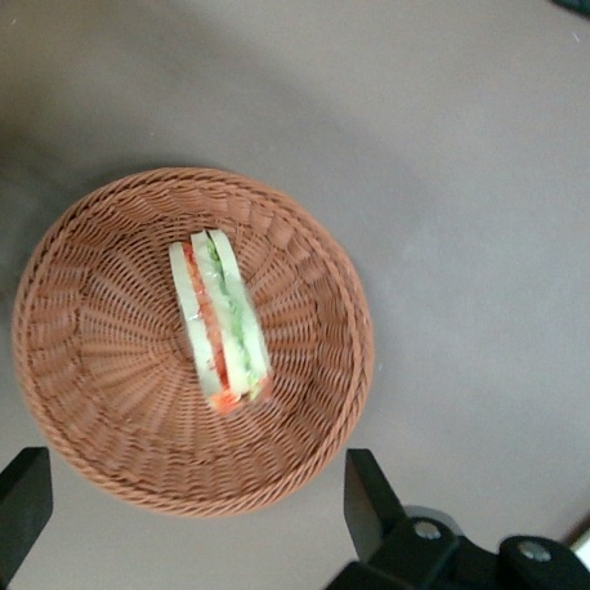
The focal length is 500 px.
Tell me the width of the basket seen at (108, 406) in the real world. From the image, the width of the basket seen at (108, 406) is estimated at 29.5 centimetres.
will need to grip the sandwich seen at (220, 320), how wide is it The true width of the sandwich seen at (220, 320) is 5.0 centimetres.
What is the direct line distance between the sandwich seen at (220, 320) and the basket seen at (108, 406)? The sandwich seen at (220, 320) and the basket seen at (108, 406) are 17.9 centimetres apart.
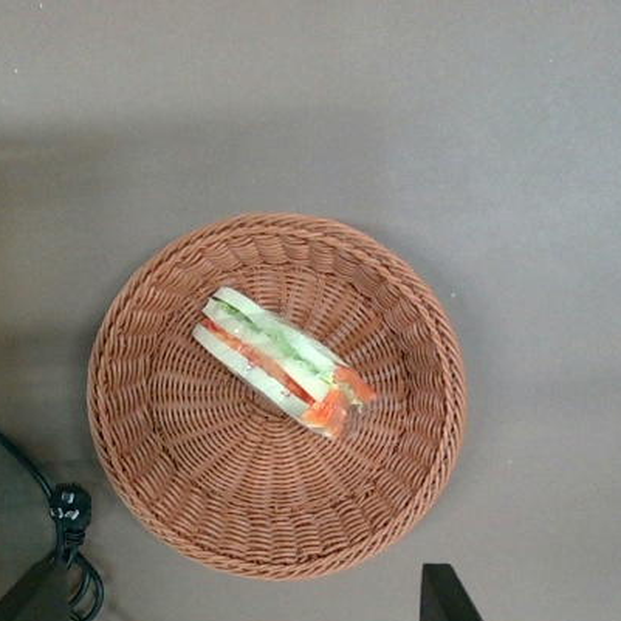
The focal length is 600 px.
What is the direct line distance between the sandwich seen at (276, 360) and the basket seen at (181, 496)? The sandwich seen at (276, 360) and the basket seen at (181, 496) are 18.0 centimetres apart.
